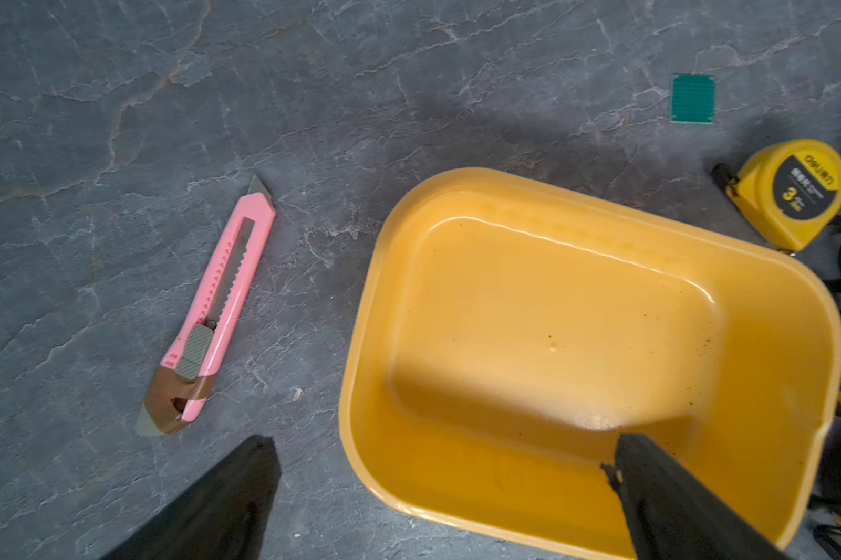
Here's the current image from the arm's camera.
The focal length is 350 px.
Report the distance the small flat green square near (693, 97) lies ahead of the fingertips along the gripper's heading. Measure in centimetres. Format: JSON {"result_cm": 19.5}
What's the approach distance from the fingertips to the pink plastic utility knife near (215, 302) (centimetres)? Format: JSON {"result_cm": 12.5}
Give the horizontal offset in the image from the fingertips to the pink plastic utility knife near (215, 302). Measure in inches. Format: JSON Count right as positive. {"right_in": -5.5}
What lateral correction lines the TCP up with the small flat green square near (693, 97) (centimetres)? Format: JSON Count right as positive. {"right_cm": 17.1}
